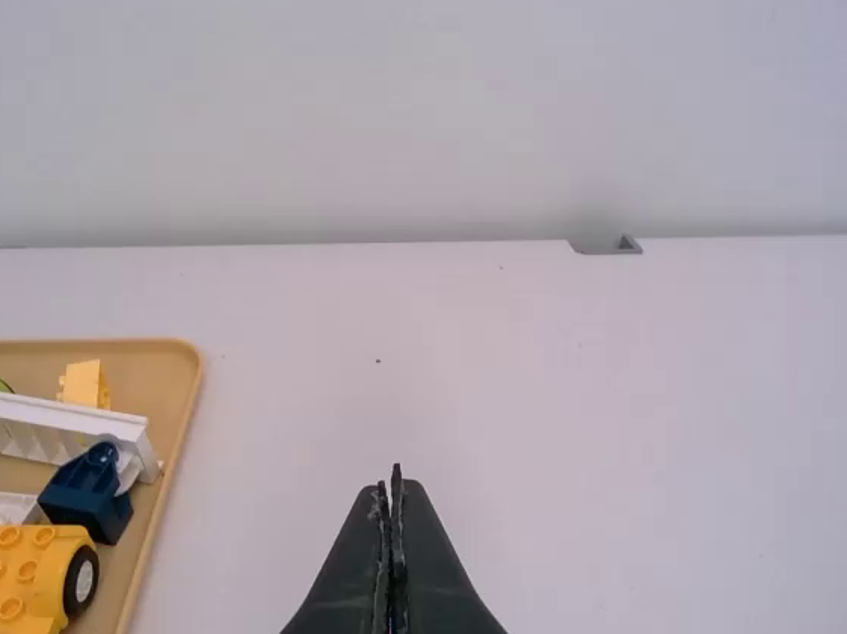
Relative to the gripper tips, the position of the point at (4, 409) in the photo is higher.
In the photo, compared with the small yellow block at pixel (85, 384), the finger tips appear lower.
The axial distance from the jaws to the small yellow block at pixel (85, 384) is 22 cm.
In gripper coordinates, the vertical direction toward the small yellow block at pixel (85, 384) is down.
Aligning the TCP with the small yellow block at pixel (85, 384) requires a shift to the left.
